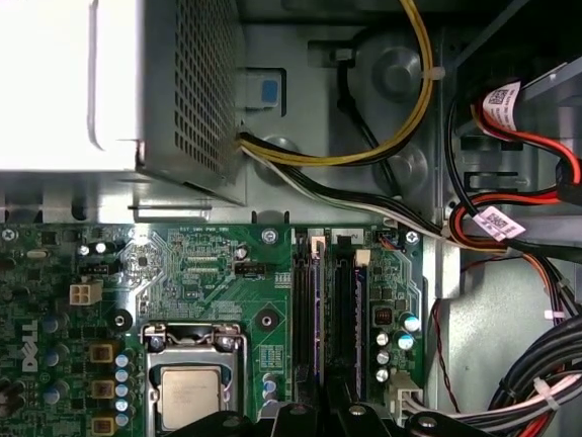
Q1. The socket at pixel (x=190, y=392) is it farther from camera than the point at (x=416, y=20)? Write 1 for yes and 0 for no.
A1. 1

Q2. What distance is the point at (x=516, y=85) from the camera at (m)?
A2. 0.144 metres from the camera.

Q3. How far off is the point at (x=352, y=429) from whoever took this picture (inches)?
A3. Approximately 3.9 inches.

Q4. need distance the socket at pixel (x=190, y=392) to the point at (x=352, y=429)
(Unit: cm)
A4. It's about 12.4 centimetres.

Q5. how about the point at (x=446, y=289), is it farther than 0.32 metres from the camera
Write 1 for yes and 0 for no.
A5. 0

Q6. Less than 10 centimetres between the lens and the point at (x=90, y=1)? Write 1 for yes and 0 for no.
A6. 1

